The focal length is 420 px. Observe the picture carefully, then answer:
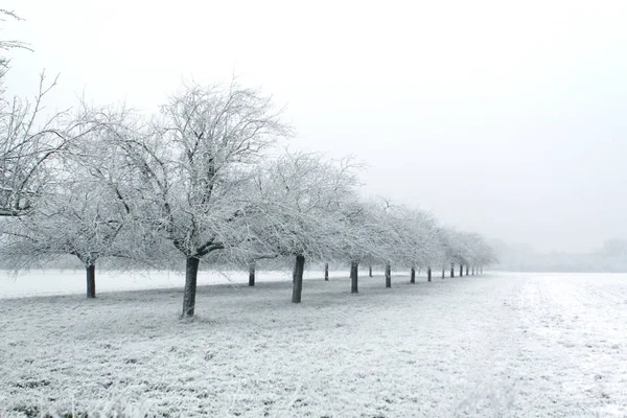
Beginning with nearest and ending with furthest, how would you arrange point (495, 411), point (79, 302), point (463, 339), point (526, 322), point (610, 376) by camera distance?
point (495, 411) → point (610, 376) → point (463, 339) → point (526, 322) → point (79, 302)

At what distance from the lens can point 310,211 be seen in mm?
18734

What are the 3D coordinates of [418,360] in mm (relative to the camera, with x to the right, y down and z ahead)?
(2437, 3504, 9828)

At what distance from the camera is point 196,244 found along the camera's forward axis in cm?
1429

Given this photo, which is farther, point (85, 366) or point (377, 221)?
point (377, 221)

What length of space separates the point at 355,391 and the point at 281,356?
2875 mm

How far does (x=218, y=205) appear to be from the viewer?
1327cm

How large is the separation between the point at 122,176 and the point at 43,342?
5.10 m

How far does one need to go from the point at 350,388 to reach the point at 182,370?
11.2ft

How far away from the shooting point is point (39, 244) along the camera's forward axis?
66.8ft

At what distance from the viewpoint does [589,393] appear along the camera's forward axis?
7645 millimetres

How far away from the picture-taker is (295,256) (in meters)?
21.2

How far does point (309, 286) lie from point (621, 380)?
28.4 meters

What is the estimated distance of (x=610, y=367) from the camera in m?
9.42

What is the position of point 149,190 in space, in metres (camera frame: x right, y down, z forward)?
(-5.20, -0.58, 13.47)

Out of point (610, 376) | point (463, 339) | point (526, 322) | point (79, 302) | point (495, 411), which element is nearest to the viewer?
point (495, 411)

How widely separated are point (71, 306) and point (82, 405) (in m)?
15.7

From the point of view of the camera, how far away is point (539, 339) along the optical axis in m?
13.1

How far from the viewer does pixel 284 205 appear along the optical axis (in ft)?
47.0

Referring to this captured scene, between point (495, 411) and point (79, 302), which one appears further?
point (79, 302)

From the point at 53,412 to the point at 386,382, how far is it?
17.8 feet

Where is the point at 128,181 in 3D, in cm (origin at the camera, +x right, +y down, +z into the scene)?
(-590, -88, 1347)

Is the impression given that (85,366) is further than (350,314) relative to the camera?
No
